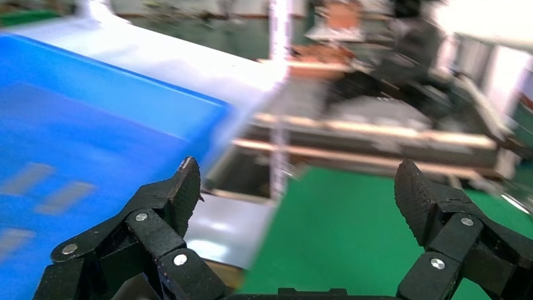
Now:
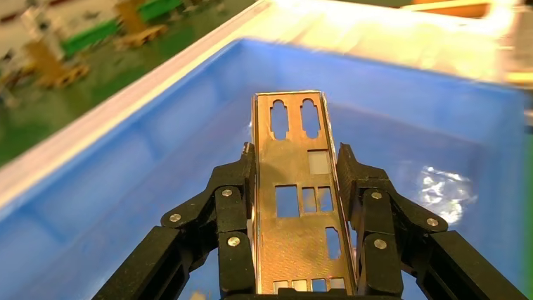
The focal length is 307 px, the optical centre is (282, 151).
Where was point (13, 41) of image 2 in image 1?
out of view
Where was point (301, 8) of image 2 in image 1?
[119, 30]
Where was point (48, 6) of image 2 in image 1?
out of view
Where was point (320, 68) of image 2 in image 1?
[84, 74]
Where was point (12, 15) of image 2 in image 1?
out of view
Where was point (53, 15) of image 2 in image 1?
out of view
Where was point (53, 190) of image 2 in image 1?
out of view
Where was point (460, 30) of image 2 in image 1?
[247, 70]
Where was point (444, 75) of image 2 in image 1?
[172, 87]
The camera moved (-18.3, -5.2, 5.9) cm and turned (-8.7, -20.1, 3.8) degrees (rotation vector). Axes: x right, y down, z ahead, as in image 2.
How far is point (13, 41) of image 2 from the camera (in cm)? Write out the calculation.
Same point in image 1: out of view, so can't triangulate
Estimated depth ≈ 318.3 cm
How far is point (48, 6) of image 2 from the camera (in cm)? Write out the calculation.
Same point in image 1: out of view, so can't triangulate
Estimated depth ≈ 335.0 cm
